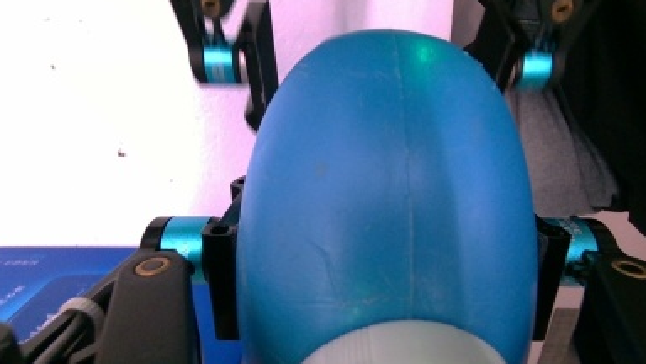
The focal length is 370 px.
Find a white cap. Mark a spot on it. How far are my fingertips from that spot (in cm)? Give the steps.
Where the fingertips would meet: at (367, 215), depth ≈ 11.4 cm
White cap: at (411, 356), depth ≈ 5.2 cm
Ahead = object depth - fingertip depth = 5.2 - 11.4 = -6.2 cm
Right of the fingertips ≈ 0.1 cm
Down from the fingertips ≈ 1.6 cm
Total distance = √(ahead² + right² + down²) = √((-6.2)² + 0.1² + 1.6²) = 6.4 cm
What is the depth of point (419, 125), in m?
0.068
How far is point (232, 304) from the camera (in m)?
0.086
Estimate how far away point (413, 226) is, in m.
0.064
